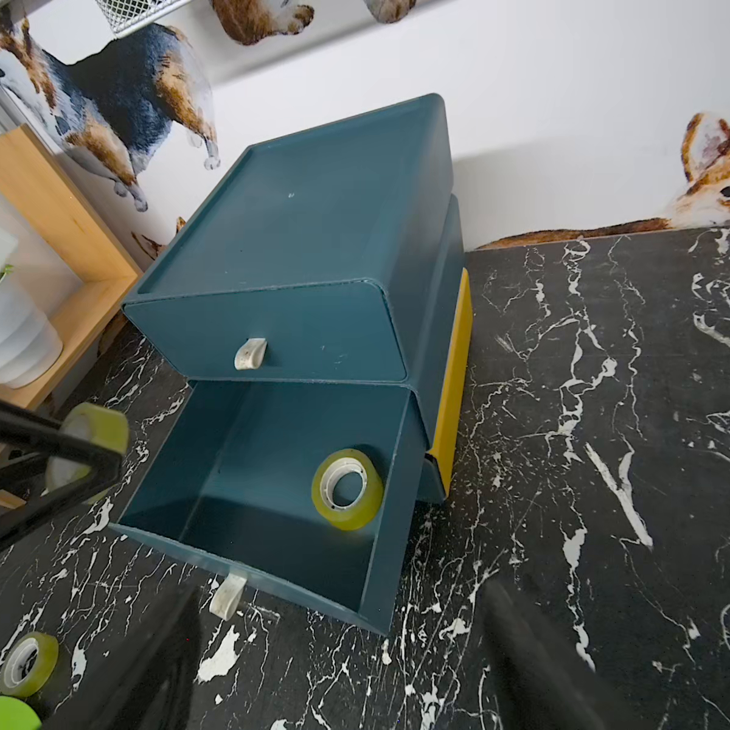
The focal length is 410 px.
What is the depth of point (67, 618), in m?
0.406
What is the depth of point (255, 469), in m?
0.338
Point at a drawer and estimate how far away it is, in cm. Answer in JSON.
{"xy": [221, 505], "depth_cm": 33.1}
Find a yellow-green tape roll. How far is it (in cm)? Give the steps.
Location: (354, 515)
Edges: (322, 515), (372, 465)
Apparent size = √((372 − 322)² + (515 − 465)²) = 71 px
Real size ≈ 4.7 cm
Distance from the camera = focal length × real size ÷ apparent size = 410 × 4.7 ÷ 71 = 27.1 cm
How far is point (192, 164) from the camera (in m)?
0.628
